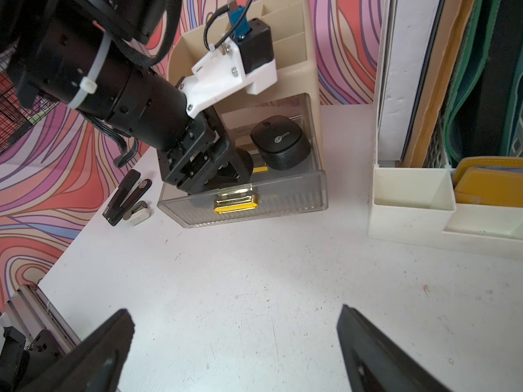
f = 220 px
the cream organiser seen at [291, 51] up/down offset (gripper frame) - up 11.6 cm
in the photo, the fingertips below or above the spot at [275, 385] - above
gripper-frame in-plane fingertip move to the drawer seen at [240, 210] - right 0.1 cm and down 4.5 cm
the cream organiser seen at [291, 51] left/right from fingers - right 6.5 cm
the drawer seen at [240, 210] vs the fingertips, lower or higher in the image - higher
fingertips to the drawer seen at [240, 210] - 17.2 cm
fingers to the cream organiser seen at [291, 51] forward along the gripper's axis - 26.2 cm
